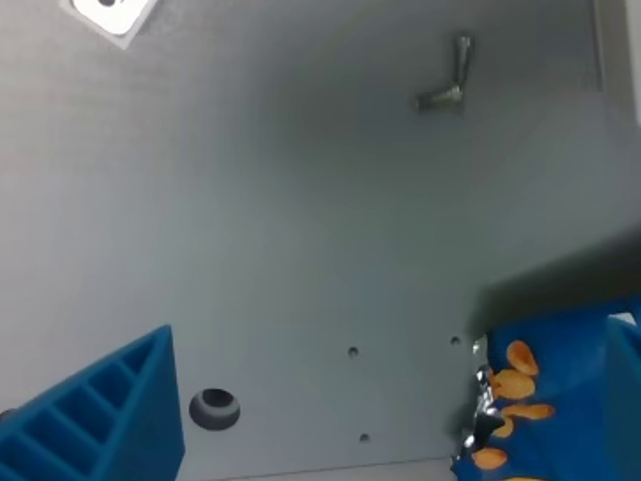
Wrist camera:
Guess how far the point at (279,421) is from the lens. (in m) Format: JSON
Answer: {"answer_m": 0.385}
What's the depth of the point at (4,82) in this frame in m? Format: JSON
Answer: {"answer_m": 0.334}
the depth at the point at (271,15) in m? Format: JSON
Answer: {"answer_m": 0.322}
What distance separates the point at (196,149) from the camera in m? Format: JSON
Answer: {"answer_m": 0.341}
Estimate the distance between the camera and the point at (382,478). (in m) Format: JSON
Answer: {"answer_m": 0.394}
